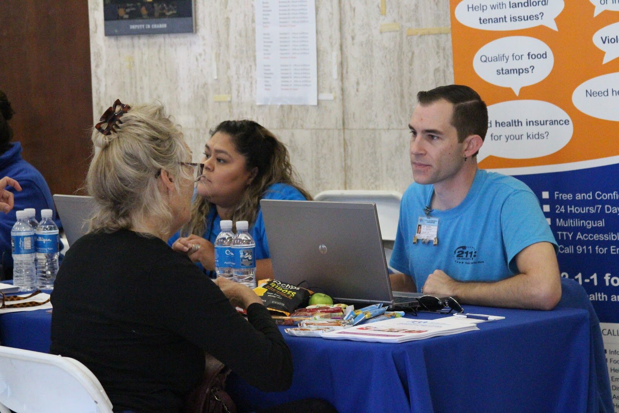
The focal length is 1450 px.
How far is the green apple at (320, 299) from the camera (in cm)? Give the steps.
Edges: (308, 301), (332, 300)
True span: about 7.1 cm
Apparent span = sqrt((332 - 308)^2 + (301 - 300)^2) = 24 px
Distance from the camera = focal length * true span / apparent span = 1450 * 7.1 / 24 = 429.0 cm
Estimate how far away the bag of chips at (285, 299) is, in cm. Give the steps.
Edges: (253, 289), (306, 305)
True span: about 16.2 cm
Apparent span = sqrt((306 - 253)^2 + (305 - 289)^2) = 55 px
Distance from the camera = focal length * true span / apparent span = 1450 * 16.2 / 55 = 427.1 cm
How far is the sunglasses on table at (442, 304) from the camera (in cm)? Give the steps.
Edges: (418, 303), (461, 306)
True span: about 12.2 cm
Apparent span = sqrt((461 - 418)^2 + (306 - 303)^2) = 43 px
Distance from the camera = focal length * true span / apparent span = 1450 * 12.2 / 43 = 411.4 cm
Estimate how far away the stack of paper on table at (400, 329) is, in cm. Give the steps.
Edges: (323, 338), (461, 318)
True span: about 34.1 cm
Apparent span = sqrt((461 - 323)^2 + (338 - 318)^2) = 139 px
Distance from the camera = focal length * true span / apparent span = 1450 * 34.1 / 139 = 355.7 cm
